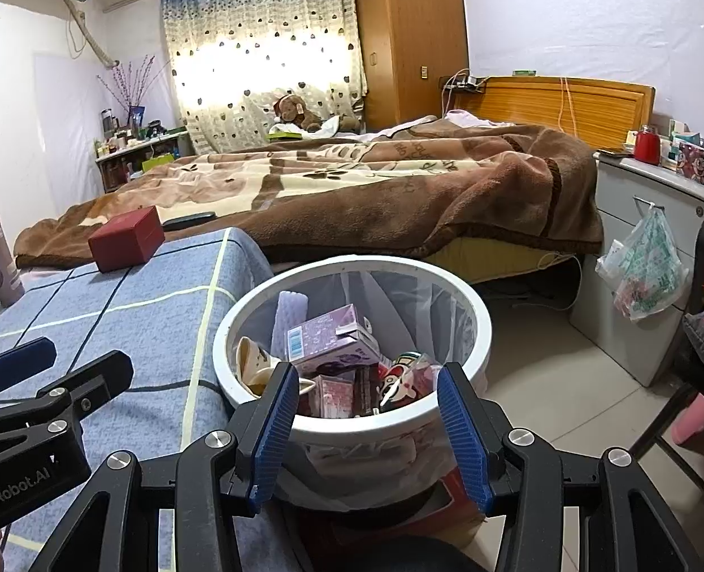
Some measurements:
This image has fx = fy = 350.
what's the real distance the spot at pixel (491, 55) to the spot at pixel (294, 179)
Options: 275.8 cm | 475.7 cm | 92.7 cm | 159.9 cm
159.9 cm
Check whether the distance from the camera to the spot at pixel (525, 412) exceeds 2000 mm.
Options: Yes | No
No
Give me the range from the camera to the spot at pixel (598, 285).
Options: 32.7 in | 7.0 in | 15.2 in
32.7 in
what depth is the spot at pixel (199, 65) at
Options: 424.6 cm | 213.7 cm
213.7 cm
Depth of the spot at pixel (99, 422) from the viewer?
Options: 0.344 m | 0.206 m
0.206 m
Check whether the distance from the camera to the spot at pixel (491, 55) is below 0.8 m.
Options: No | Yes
No
